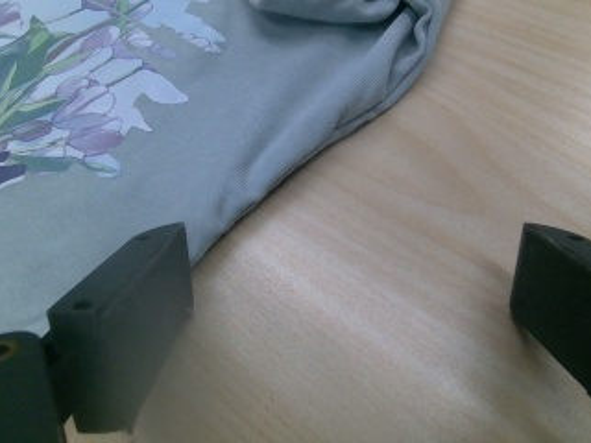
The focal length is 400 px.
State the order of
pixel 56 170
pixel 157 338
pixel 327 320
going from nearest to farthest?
pixel 157 338 < pixel 327 320 < pixel 56 170

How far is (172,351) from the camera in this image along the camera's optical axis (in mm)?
97

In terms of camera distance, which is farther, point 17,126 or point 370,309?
point 17,126

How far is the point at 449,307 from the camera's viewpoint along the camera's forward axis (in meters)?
0.10

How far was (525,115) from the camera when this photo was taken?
0.13m

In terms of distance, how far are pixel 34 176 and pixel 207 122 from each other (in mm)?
53

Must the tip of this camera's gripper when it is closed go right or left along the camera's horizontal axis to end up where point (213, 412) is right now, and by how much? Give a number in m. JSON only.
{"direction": "left", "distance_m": 0.033}

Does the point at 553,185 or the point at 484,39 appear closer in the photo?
the point at 553,185

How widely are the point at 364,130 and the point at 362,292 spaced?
54 mm

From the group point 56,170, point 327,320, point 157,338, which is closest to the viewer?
point 157,338

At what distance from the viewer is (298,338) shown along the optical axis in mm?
97

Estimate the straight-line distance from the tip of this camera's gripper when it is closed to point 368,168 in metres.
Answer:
0.03

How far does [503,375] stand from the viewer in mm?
91

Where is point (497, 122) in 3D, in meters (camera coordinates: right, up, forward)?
(0.066, 0.032, 0.127)

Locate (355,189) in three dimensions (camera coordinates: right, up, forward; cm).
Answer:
(1.8, 0.9, 11.7)

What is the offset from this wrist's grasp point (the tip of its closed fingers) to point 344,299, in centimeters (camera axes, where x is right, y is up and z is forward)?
(-0.2, -1.3, -1.1)

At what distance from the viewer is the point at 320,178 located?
119mm

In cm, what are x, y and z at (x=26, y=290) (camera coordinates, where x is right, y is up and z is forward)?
(-6.8, -1.8, 10.5)

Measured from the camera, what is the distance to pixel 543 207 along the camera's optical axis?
111mm

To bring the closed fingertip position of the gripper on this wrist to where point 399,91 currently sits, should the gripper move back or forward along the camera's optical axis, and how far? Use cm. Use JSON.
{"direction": "forward", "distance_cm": 2.0}

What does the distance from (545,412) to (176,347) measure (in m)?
0.09

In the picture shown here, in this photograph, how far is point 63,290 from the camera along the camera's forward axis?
0.342ft

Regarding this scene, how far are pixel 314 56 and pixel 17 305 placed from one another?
11.3 centimetres

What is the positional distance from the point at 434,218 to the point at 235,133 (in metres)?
0.06

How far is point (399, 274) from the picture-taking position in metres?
0.10

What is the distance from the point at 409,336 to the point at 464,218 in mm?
38
